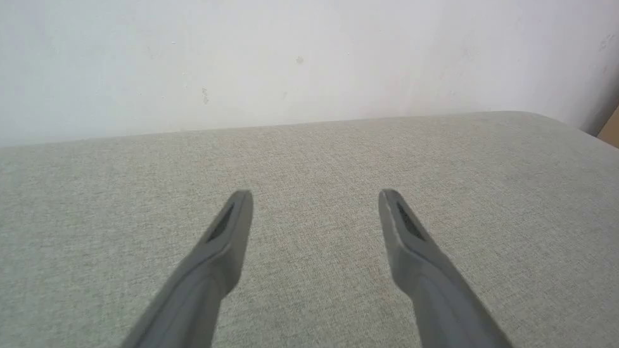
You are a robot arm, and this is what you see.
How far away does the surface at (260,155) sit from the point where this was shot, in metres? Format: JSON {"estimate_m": 0.274}
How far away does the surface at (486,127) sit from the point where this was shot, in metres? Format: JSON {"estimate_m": 0.398}
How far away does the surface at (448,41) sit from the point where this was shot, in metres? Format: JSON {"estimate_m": 0.491}
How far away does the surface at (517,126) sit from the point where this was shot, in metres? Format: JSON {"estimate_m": 0.425}
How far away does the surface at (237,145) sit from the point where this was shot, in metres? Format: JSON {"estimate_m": 0.291}
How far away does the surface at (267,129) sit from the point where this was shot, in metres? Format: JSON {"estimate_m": 0.335}
